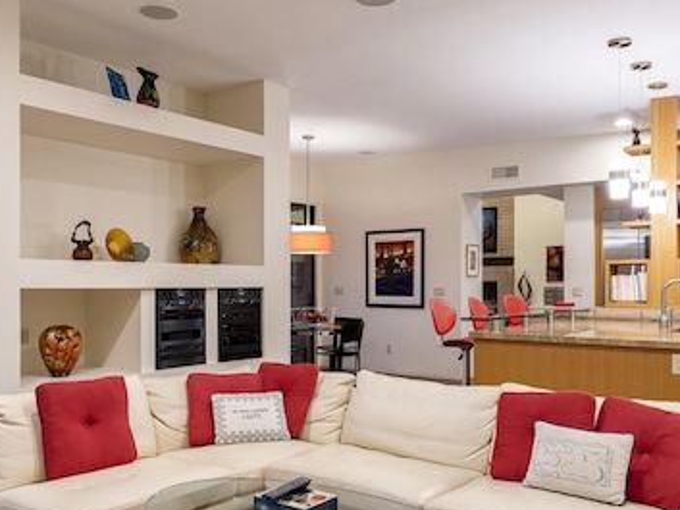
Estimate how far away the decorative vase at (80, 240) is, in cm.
453.9
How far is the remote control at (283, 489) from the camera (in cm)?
224.8
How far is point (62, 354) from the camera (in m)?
4.375
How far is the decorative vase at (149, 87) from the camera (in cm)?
469.9
